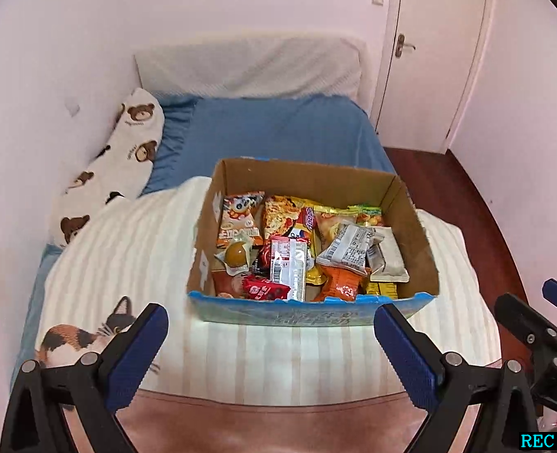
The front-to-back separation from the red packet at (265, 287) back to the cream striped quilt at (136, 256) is 6.0 centimetres.
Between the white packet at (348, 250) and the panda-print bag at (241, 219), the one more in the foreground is the white packet.
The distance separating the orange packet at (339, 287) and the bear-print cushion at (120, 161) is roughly 119.0 centimetres.
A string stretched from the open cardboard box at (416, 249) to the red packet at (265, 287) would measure 24.2 centimetres.
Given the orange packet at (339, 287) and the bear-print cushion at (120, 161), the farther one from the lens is the bear-print cushion.
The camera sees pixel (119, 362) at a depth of 6.2 centimetres.
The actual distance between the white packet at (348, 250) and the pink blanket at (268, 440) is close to 31.6 centimetres.
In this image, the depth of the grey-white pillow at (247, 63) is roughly 138.3 centimetres.
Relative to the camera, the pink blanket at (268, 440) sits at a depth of 26.9 centimetres.
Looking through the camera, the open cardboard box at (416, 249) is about 35.7 centimetres away.
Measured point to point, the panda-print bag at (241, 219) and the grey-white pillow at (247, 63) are 142.8 centimetres apart.
